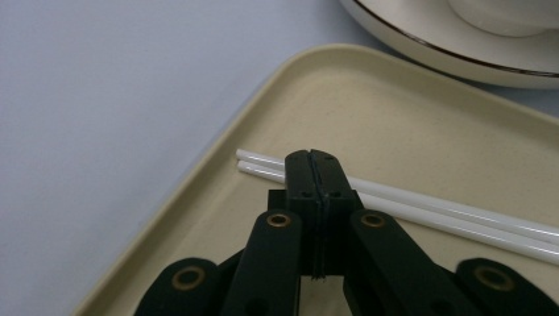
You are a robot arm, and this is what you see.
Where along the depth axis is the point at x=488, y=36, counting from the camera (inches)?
That's 5.8 inches.
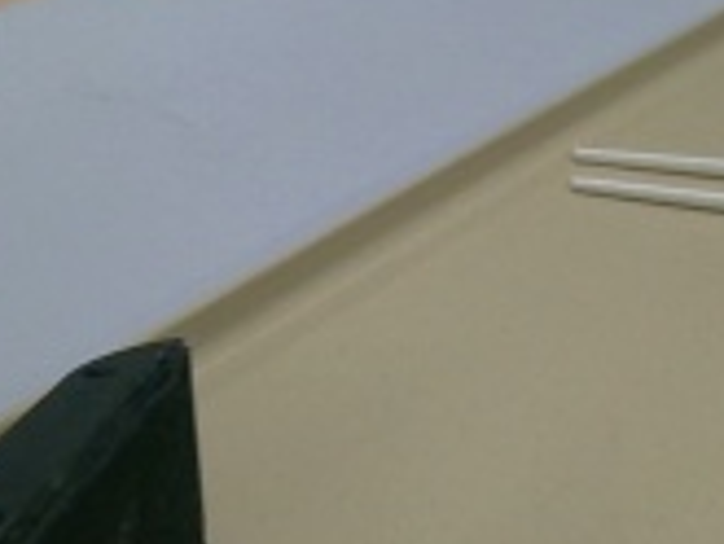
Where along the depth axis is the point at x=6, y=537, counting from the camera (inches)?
That's 2.6 inches.
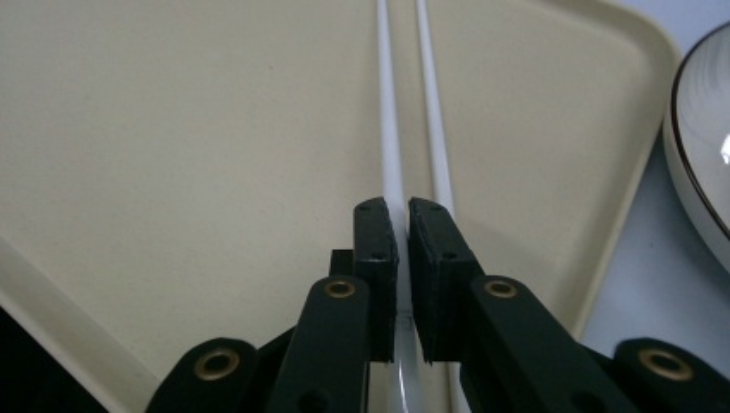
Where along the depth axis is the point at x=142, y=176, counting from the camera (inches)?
That's 6.1 inches.
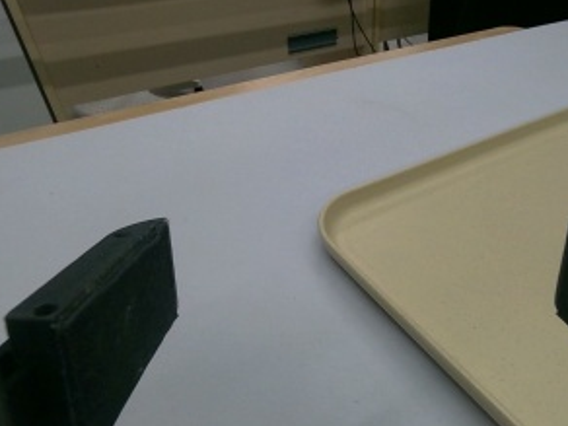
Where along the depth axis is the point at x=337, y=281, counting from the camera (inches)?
That's 8.1 inches.
